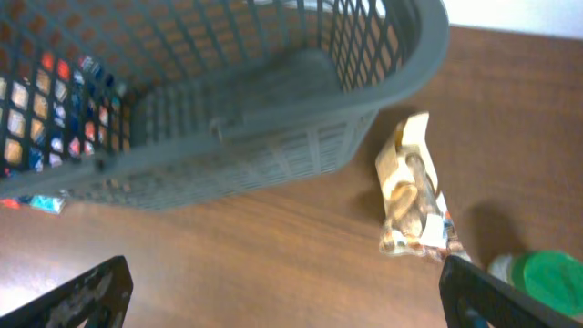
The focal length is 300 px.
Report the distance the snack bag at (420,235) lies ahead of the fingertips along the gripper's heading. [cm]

Around 24 centimeters

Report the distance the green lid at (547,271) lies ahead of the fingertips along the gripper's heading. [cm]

Around 17 centimeters

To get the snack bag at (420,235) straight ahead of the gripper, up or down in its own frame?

Down

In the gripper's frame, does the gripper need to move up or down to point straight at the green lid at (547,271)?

Down

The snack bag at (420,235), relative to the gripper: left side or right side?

Right

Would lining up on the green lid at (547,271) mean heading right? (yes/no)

Yes

